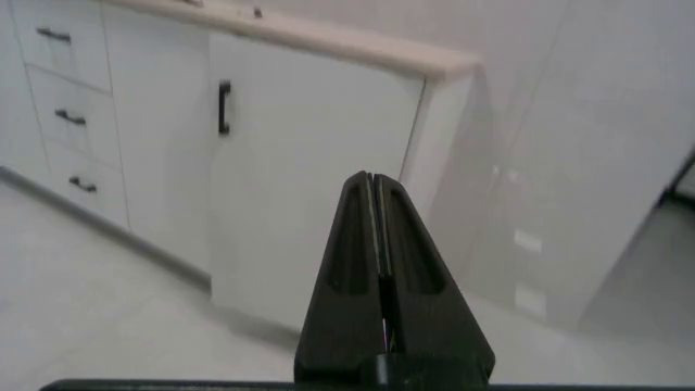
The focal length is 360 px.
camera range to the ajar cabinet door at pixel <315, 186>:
759 mm
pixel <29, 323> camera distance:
918 mm
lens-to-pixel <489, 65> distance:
1079 mm
